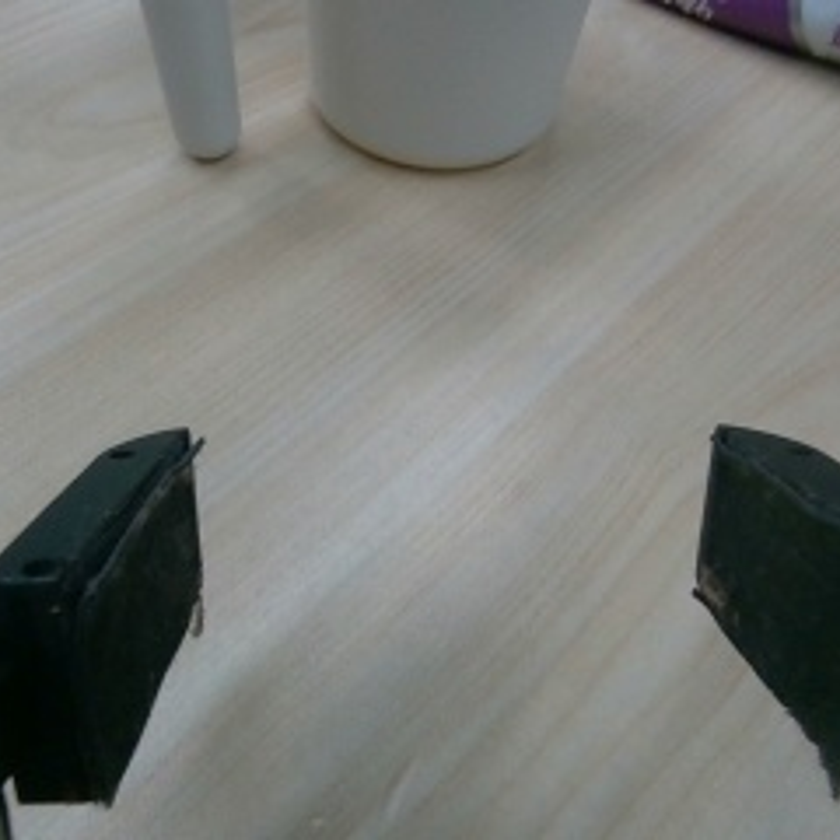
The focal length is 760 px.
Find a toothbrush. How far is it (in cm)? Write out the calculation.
Pixel: (194, 78)
Endpoints: (163, 82), (236, 74)
Apparent size = √((236 - 163)² + (82 - 74)²) = 73 px
True size ≈ 1.7 cm
Depth = focal length × true size / apparent size = 760 × 1.7 / 73 = 17.7 cm
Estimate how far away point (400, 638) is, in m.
0.131
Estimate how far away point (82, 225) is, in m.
0.184
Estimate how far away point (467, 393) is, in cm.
16.2
